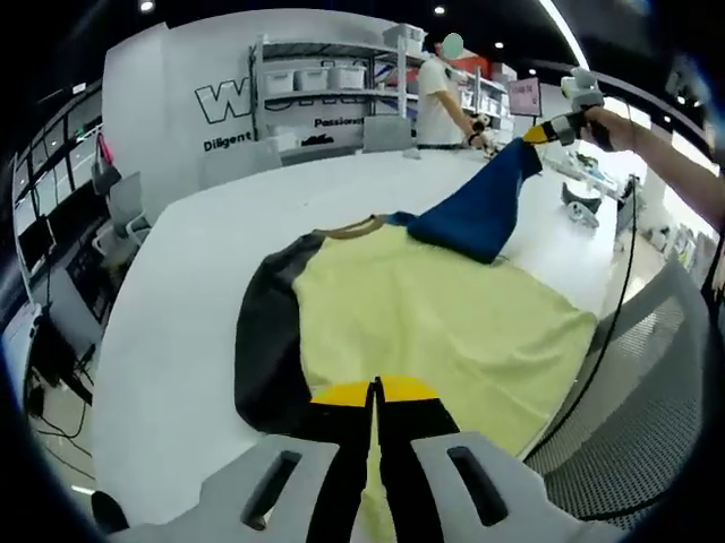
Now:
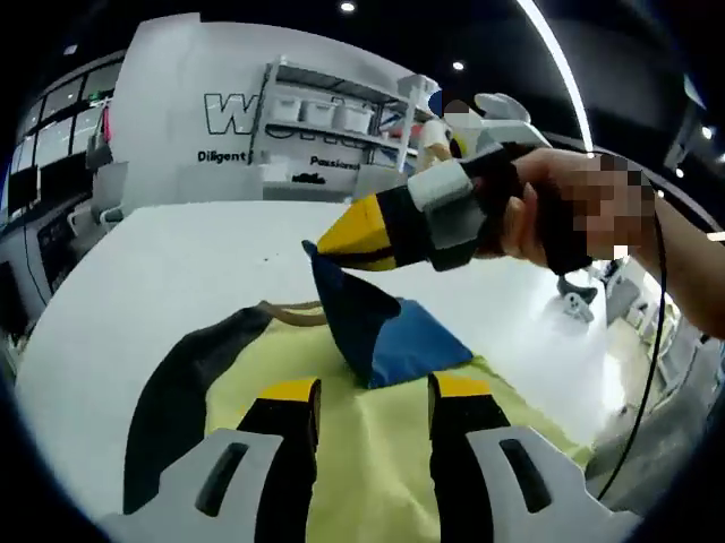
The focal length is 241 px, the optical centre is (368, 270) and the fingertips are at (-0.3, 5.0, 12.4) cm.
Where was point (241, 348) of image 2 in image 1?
[308, 259]
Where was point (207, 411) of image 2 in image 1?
[297, 294]
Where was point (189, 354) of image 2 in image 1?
[271, 269]
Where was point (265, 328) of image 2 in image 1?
[321, 245]
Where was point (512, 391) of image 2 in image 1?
[524, 273]
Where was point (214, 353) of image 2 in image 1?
[287, 266]
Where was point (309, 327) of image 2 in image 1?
[356, 237]
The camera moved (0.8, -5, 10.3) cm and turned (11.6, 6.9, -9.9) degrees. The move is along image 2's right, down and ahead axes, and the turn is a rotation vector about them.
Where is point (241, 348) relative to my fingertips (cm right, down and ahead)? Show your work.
Match in image 1: (308, 259)
Lens distortion: too large to triangulate
Depth ≈ 22.1 cm
Right of the camera ≈ -13.4 cm
Down from the camera ≈ 8.3 cm
Offset = (right, down, depth) − fingertips = (-13.4, 8.3, 22.1) − (-0.3, 5.0, 12.4) = (-13.1, 3.3, 9.7) cm
Is that point where the fingertips would close? no
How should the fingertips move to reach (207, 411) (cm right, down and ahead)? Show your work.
Match in image 1: (297, 294)
Lens distortion: too large to triangulate
Depth ≈ 13.0 cm
Right of the camera ≈ -12.3 cm
Down from the camera ≈ 10.8 cm
Offset = (right, down, depth) − fingertips = (-12.3, 10.8, 13.0) − (-0.3, 5.0, 12.4) = (-12.0, 5.8, 0.6) cm
Is that point where the fingertips would close? no
